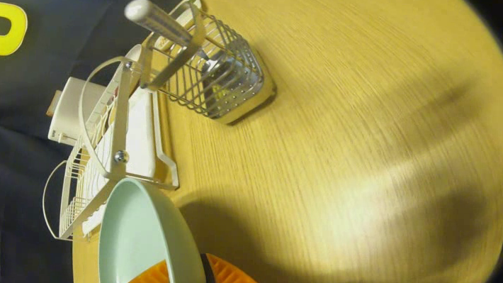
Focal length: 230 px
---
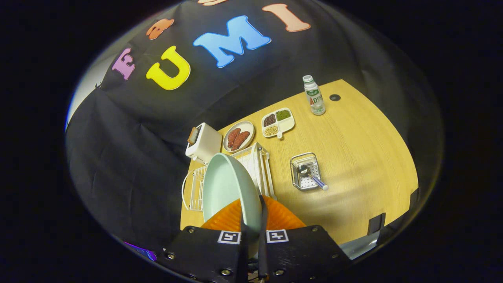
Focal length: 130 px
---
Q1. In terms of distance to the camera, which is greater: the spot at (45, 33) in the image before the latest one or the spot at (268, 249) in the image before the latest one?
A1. the spot at (45, 33) in the image before the latest one

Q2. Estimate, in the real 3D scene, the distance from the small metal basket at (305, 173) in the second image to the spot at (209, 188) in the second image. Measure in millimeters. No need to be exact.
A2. 275mm

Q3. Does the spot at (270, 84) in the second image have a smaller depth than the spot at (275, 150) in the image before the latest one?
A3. no

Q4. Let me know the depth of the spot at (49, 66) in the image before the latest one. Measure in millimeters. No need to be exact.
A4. 593mm

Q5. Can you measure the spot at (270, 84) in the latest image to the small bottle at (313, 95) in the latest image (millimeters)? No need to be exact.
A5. 372mm

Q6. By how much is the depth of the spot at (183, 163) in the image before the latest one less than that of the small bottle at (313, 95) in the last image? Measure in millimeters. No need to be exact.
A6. 151mm

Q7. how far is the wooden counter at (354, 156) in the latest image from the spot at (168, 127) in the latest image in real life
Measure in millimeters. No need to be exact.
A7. 1177mm

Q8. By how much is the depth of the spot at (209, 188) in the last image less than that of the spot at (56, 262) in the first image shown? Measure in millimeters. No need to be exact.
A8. 332mm

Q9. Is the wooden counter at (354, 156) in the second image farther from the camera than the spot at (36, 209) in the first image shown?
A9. no

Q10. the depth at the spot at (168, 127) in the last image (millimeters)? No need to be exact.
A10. 871mm

